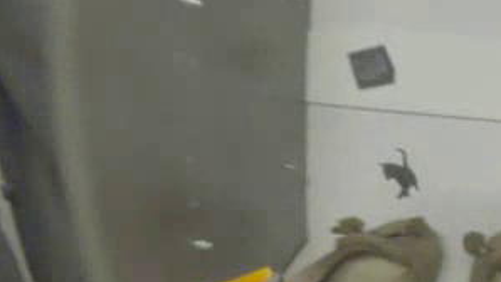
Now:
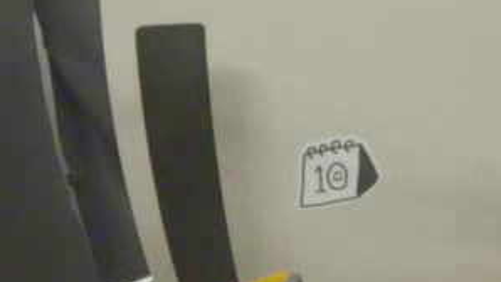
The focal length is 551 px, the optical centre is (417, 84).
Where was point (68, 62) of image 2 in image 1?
[4, 57]
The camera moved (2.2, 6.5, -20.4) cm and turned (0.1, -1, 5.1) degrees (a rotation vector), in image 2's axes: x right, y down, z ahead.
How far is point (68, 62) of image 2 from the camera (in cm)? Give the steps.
Match in image 1: (4, 57)
Lens distortion: too large to triangulate
Estimated depth ≈ 99.7 cm
